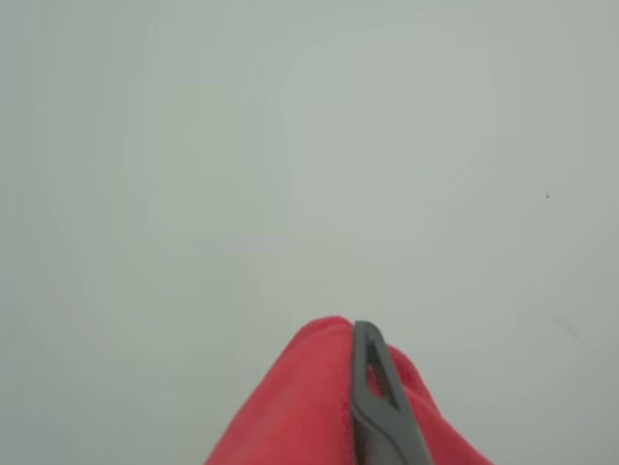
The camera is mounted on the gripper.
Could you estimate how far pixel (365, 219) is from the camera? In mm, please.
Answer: 610 millimetres
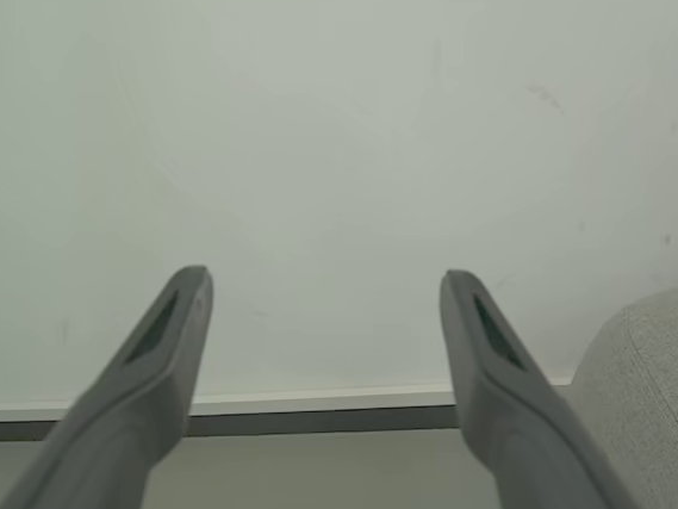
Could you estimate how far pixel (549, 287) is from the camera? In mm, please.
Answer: 684 millimetres
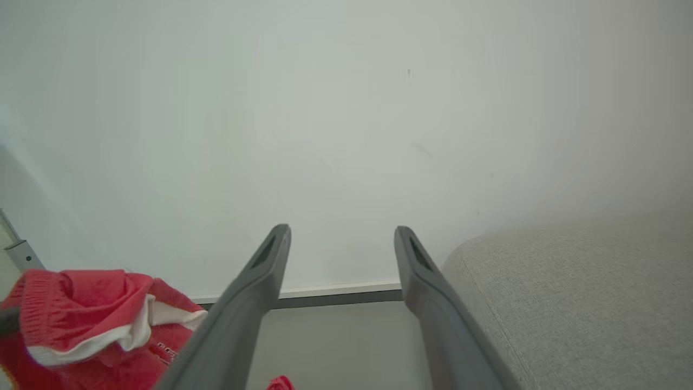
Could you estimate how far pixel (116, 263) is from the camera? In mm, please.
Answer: 795 millimetres
